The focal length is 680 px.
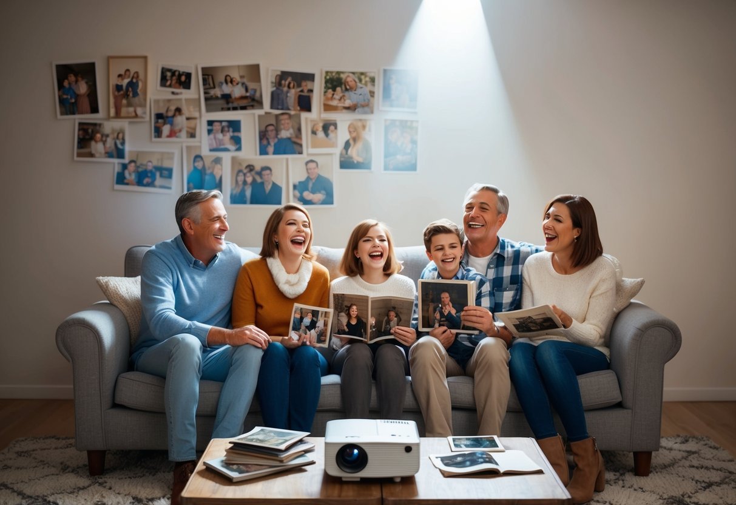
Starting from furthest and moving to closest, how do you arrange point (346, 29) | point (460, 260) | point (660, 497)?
1. point (346, 29)
2. point (460, 260)
3. point (660, 497)

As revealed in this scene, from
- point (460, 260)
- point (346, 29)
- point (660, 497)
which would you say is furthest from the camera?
point (346, 29)

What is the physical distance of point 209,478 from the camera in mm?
1751

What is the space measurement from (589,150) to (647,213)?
1.59 ft

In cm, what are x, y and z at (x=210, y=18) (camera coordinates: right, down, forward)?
(-85, -126, 367)

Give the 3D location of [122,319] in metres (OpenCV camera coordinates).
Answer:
(-1.01, 0.28, 2.81)

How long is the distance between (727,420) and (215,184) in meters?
2.96

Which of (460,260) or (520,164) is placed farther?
(520,164)

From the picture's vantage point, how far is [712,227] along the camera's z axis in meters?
3.81

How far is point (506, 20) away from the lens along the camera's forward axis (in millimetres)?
3730

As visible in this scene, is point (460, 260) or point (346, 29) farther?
point (346, 29)

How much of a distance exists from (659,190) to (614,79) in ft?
2.18

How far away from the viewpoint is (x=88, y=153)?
3689 millimetres

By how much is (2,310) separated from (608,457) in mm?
3242

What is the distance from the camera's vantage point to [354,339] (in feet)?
9.25

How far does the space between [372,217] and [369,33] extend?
1.00 m

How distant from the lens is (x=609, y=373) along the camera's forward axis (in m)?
2.70

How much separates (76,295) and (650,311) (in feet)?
9.69

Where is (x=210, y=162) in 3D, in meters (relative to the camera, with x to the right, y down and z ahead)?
(-0.86, -0.49, 3.70)

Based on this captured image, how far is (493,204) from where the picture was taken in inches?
120

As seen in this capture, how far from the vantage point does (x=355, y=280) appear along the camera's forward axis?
115 inches

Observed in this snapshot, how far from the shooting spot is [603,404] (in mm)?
2672

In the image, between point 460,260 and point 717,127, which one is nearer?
point 460,260
